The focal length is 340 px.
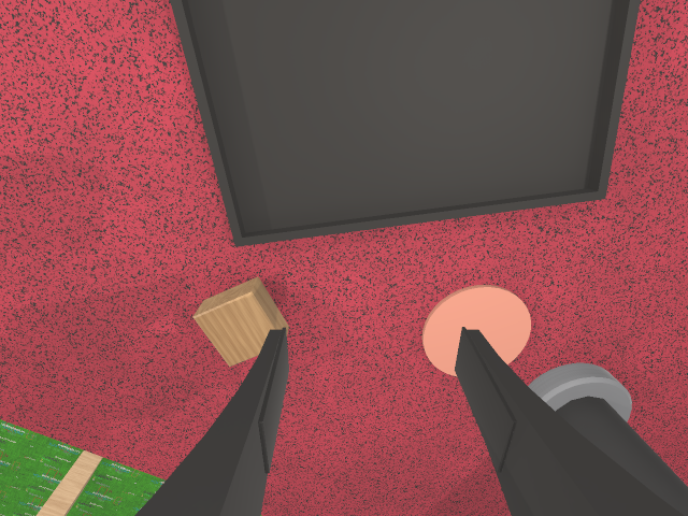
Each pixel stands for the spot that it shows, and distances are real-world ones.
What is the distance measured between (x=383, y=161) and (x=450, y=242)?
0.077 m

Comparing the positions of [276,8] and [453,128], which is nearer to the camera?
[276,8]

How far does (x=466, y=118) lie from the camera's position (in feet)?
0.697

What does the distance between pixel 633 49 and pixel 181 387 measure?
0.395 m

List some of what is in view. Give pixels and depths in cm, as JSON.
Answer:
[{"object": "block", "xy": [240, 320], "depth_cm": 23.7}, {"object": "coaster", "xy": [479, 313], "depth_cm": 26.7}, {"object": "tray", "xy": [403, 108], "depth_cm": 20.9}]

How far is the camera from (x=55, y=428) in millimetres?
301

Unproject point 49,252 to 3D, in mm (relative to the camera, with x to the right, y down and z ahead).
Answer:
(-204, -4, 239)

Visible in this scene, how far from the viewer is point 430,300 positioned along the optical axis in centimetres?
26.5

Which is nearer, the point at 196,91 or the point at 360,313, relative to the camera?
the point at 196,91

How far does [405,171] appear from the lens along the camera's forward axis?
0.733ft

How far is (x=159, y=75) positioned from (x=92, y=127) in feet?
0.175

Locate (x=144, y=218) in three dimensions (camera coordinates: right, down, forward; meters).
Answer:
(-0.135, -0.026, 0.232)

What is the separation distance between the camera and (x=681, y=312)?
0.278 m

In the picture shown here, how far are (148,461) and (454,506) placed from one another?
0.311 m

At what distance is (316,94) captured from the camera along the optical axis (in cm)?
20.4

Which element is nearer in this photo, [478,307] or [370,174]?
[370,174]

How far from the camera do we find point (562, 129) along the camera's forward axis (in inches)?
8.54

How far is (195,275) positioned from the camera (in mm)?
250
